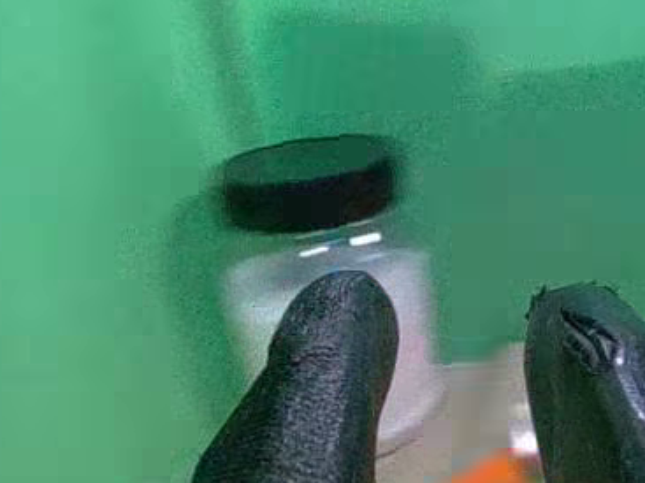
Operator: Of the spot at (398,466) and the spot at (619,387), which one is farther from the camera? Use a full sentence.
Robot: Ranking the spot at (619,387) and the spot at (398,466) by depth, the farther comes out as the spot at (398,466).
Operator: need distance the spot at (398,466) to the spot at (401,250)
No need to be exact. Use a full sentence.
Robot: In the real scene, the spot at (398,466) and the spot at (401,250) are separated by 11 cm, point to point.
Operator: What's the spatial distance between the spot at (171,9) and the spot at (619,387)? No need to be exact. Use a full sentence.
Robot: The segment joining the spot at (171,9) and the spot at (619,387) has a length of 36 cm.
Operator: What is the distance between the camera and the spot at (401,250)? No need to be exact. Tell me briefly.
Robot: The depth of the spot at (401,250) is 38 cm.
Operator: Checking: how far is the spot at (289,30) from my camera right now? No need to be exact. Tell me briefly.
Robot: The depth of the spot at (289,30) is 42 cm.
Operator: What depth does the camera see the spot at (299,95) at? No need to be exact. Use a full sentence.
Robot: Measured from the camera, the spot at (299,95) is 43 cm away.
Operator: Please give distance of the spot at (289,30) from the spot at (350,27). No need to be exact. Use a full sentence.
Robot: As the crow flies, the spot at (289,30) to the spot at (350,27) is 4 cm.
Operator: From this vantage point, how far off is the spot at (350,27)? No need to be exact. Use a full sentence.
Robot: In this image, the depth of the spot at (350,27) is roughly 41 cm.
